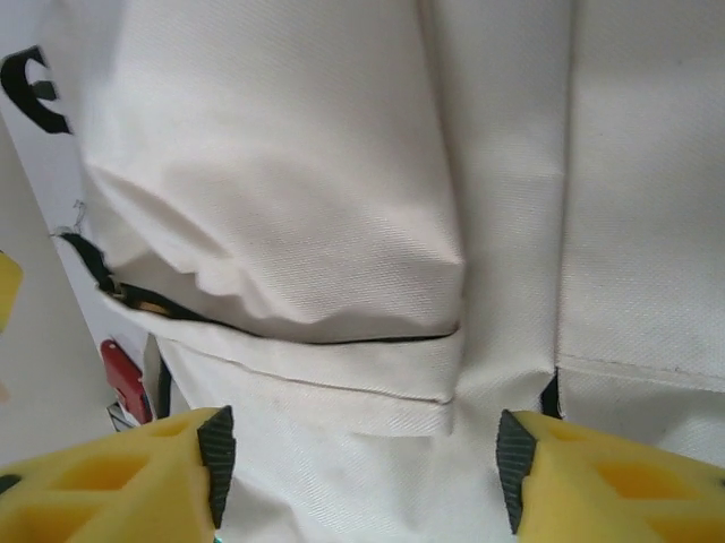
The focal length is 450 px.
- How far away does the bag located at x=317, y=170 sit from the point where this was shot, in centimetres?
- About 12.3 cm.
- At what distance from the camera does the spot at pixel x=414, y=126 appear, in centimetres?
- About 11.0 cm.
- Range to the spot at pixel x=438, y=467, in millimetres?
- About 143 mm.
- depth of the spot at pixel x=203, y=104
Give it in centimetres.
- About 13.2 cm.
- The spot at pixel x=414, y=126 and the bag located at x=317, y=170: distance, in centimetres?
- About 2.9 cm.
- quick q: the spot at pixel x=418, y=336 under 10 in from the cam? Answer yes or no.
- Yes.
